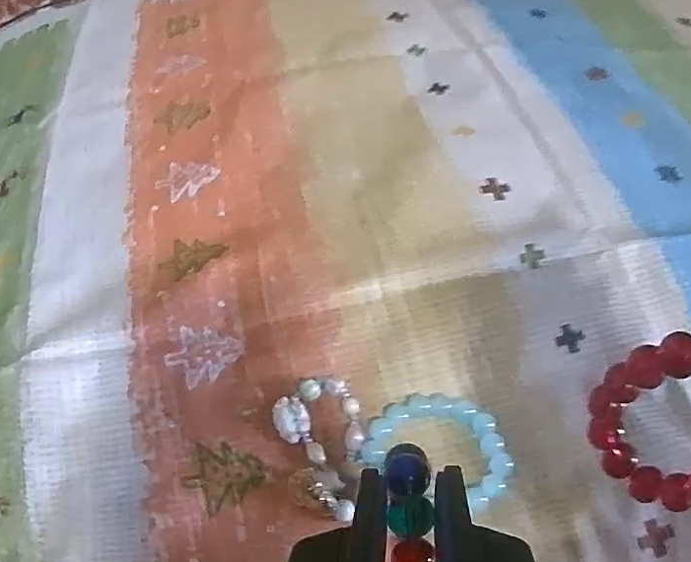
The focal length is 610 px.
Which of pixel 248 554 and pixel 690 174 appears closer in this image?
pixel 248 554

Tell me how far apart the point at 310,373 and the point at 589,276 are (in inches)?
6.70

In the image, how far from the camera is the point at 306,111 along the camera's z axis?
428mm

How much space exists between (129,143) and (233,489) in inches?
10.44

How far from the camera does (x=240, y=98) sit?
441 mm

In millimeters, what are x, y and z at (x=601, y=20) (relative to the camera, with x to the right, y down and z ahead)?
(248, -269, 531)

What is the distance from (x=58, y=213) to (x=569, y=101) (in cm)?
38.2

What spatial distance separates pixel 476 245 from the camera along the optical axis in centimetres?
34.9

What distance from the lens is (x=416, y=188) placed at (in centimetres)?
37.7

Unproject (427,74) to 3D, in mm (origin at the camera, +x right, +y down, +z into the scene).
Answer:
(61, -164, 455)

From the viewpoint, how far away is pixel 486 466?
10.70 inches

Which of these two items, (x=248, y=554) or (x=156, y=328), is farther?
(x=156, y=328)

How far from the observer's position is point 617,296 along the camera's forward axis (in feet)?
1.07

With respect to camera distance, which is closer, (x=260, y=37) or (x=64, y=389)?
(x=64, y=389)

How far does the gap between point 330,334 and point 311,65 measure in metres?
0.25

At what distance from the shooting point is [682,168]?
0.40 m

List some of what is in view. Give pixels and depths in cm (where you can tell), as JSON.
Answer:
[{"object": "multicolour bead bracelet", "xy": [409, 560]}, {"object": "pale blue bracelet", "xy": [447, 449]}, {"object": "pearl bracelet", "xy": [298, 431]}, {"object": "striped cloth", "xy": [200, 183], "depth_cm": 38.8}]

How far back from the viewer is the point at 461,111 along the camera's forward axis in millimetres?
426
